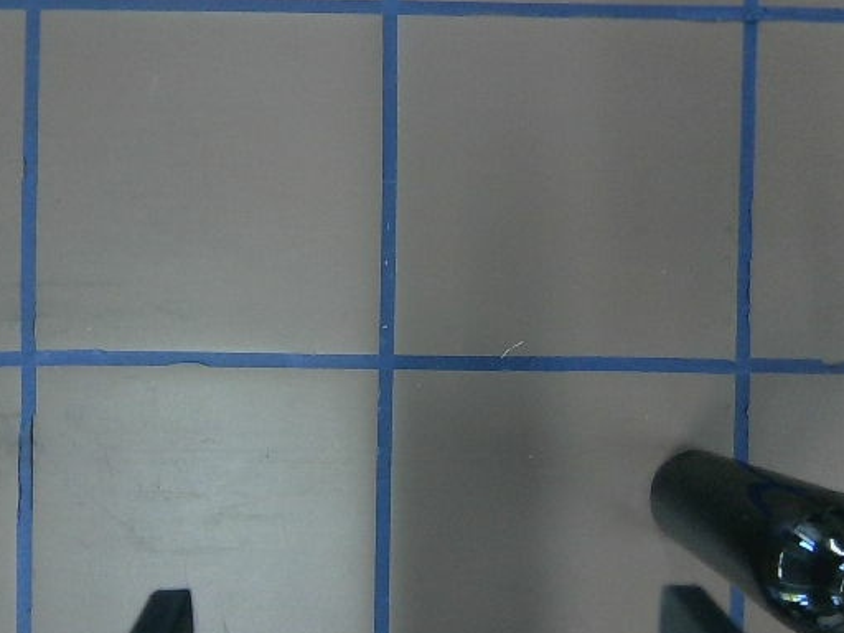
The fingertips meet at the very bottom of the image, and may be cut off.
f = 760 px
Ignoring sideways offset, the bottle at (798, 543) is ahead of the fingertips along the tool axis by 19 cm.
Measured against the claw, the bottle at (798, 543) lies right.
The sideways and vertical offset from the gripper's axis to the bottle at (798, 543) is 19 cm right and 6 cm down.
